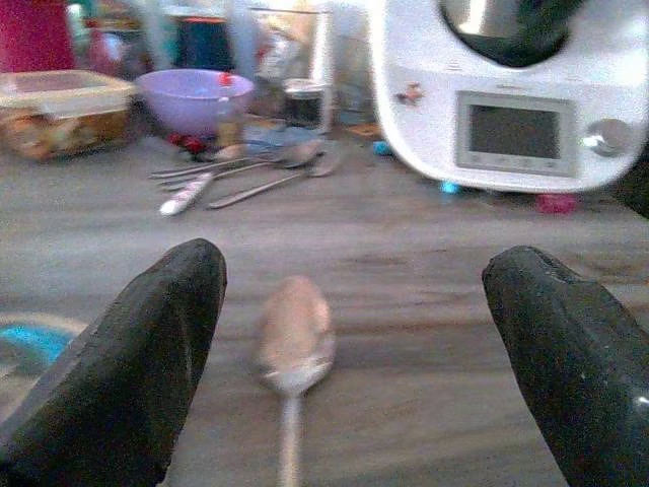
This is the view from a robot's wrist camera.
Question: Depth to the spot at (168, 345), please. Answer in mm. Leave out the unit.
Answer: 70

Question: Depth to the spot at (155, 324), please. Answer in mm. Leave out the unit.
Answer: 66

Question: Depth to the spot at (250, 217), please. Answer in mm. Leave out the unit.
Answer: 346

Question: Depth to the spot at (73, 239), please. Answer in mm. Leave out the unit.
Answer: 297

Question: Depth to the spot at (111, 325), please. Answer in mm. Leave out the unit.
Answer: 64

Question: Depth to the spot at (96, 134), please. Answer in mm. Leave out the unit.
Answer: 436

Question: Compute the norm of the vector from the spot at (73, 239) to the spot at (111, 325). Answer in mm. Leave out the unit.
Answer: 276

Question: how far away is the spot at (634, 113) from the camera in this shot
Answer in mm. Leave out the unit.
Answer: 404

